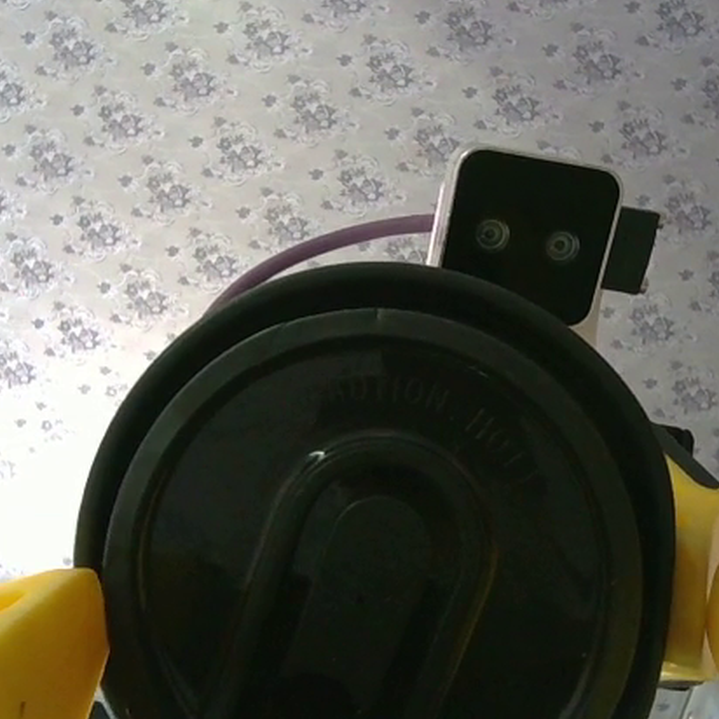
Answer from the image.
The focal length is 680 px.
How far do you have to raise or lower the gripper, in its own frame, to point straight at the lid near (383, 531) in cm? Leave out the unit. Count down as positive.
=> -0.8
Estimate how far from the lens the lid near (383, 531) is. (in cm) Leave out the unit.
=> 9.4
